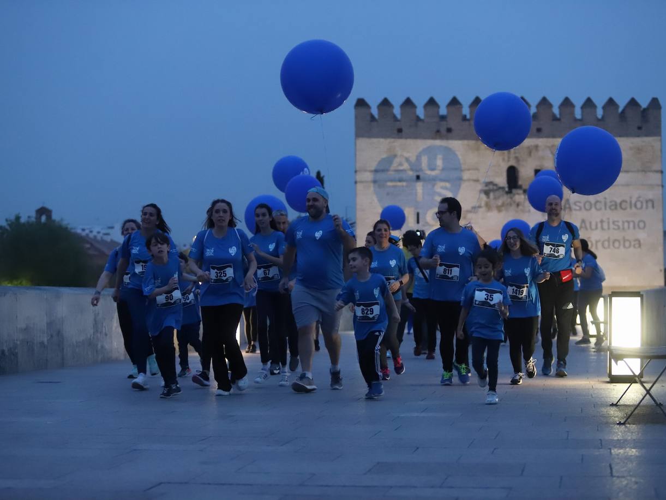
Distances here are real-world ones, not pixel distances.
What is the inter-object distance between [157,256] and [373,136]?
58.4 m

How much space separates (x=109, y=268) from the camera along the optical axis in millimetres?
11351

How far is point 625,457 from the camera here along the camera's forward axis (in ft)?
19.2

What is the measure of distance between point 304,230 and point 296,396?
1.47m

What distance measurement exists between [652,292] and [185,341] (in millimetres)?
9095

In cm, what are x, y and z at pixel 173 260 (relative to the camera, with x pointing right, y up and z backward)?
(-140, -9, -964)

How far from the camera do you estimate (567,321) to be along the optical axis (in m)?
11.4

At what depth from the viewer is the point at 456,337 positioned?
10.2m

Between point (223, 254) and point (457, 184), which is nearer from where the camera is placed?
point (223, 254)

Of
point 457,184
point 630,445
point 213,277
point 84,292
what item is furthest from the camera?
point 457,184

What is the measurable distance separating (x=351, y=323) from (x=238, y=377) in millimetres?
17094

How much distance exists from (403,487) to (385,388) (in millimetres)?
5208

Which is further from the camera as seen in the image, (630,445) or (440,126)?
(440,126)

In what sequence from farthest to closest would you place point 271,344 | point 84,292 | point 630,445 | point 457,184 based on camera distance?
1. point 457,184
2. point 84,292
3. point 271,344
4. point 630,445

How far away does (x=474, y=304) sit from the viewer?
927cm

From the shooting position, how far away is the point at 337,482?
5.22 m

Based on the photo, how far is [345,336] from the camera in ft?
74.9

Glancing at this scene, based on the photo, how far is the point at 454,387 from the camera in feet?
33.8

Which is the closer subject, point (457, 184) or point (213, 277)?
point (213, 277)

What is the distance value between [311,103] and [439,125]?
182 ft

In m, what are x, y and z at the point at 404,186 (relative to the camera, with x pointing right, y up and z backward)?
(4.36, 3.84, -66.79)

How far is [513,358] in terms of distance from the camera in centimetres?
1058

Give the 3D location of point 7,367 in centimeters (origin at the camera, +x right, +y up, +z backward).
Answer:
(-366, -132, -1234)
